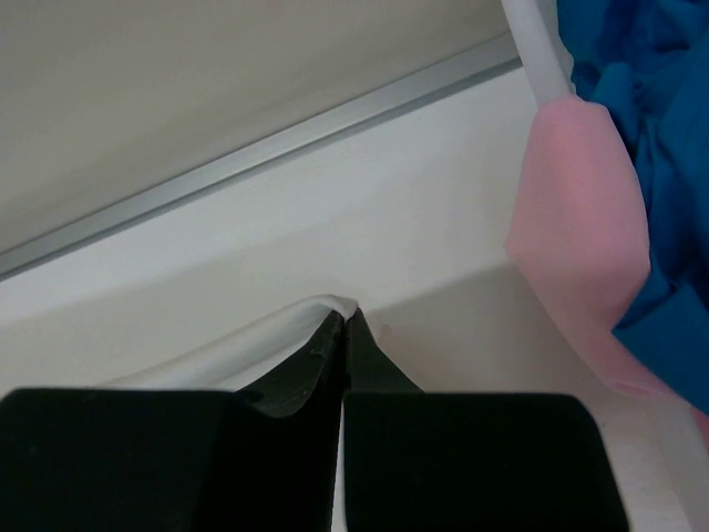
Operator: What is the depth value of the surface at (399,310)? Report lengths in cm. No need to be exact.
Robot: 30 cm
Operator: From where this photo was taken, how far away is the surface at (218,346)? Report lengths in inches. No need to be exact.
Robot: 13 in
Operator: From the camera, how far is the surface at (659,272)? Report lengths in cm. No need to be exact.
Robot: 15 cm
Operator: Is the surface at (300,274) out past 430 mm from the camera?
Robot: no
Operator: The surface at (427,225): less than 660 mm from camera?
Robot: yes
